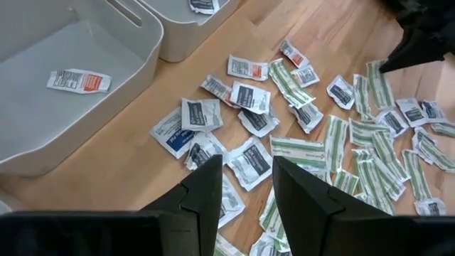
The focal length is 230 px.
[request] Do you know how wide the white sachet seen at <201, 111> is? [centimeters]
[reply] 5.0
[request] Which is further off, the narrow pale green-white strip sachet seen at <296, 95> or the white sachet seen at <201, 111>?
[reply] narrow pale green-white strip sachet
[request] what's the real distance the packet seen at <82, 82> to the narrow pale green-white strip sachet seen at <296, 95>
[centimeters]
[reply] 28.2
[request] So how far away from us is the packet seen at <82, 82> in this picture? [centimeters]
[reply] 26.4
